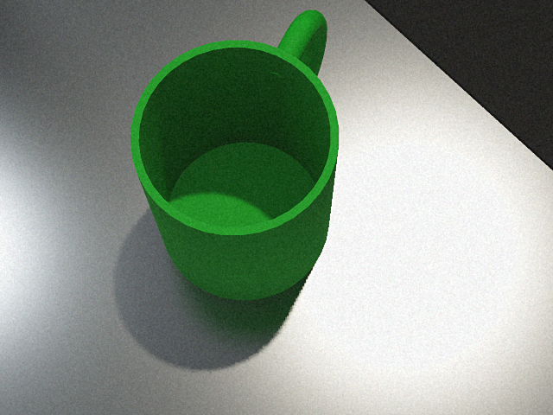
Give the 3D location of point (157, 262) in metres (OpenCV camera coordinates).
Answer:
(-0.051, 0.024, 0.487)

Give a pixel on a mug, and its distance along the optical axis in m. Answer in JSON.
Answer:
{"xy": [241, 160], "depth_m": 0.496}

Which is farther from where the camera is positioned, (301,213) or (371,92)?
(371,92)

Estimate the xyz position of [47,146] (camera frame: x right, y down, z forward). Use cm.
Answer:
(-10.3, -2.7, 50.3)

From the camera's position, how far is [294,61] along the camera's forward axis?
0.405 meters

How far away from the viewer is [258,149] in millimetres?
498

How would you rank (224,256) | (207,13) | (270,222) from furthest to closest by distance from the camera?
(207,13), (224,256), (270,222)

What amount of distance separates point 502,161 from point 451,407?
0.112m

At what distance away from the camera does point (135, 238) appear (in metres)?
0.490

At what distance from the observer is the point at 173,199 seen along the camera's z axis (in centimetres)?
49.1

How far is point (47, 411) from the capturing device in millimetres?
468

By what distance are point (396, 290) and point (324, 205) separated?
0.271 feet

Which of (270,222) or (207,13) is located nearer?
(270,222)

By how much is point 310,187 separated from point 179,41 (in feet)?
0.309

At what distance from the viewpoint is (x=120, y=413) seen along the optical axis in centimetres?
46.7

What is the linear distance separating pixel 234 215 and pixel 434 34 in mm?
763

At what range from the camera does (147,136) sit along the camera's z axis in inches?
16.35

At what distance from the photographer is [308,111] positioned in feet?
1.415
